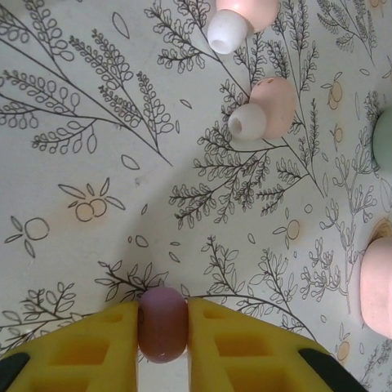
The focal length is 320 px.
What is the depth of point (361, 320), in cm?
18.8
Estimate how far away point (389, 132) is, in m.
0.16
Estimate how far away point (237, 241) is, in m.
0.12
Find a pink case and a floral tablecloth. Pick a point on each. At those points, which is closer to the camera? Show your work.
Pink case: at (389, 286), depth ≈ 16.5 cm
Floral tablecloth: at (17, 164), depth ≈ 7.4 cm
Depths: 7.4 < 16.5
Closer: floral tablecloth
